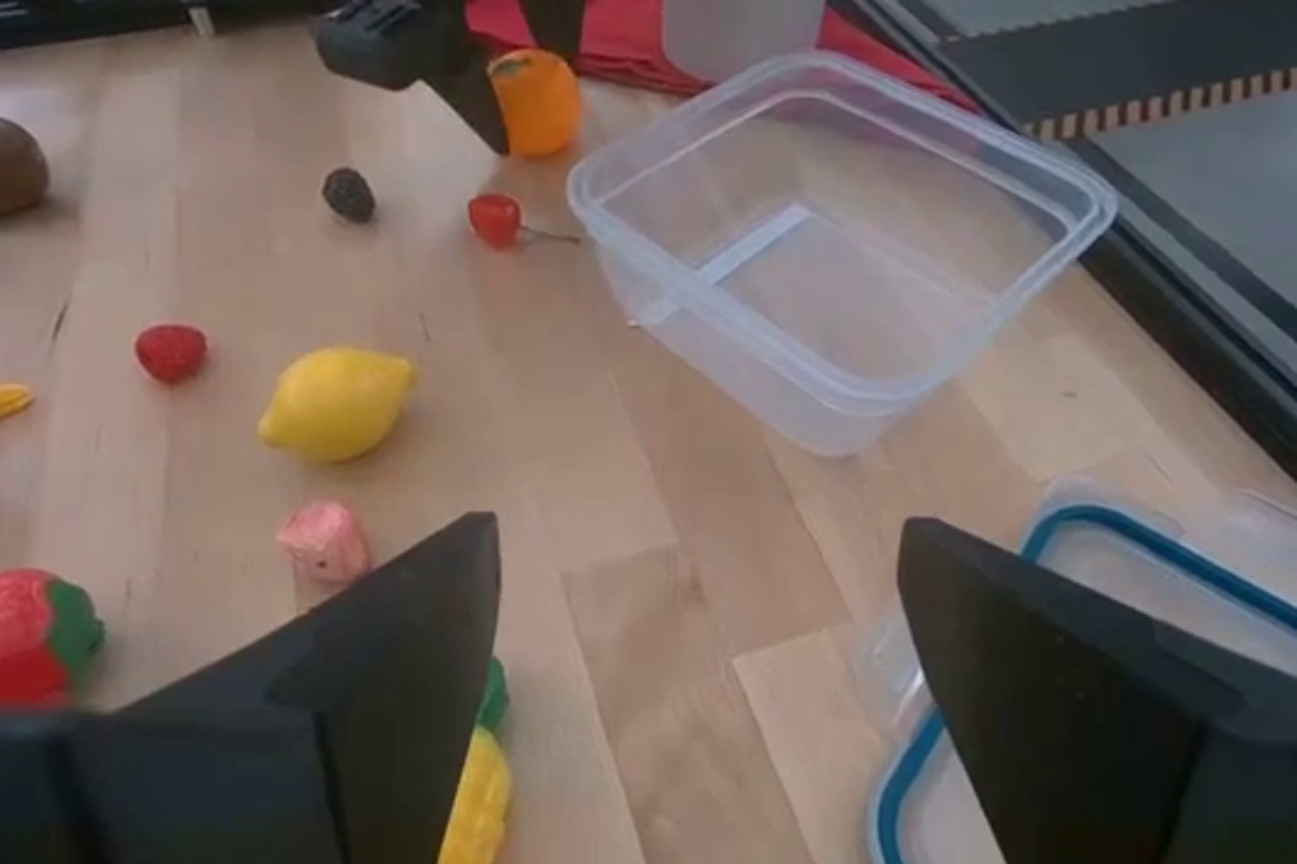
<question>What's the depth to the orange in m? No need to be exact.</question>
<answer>0.42 meters</answer>
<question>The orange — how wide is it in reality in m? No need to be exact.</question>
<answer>0.04 meters</answer>
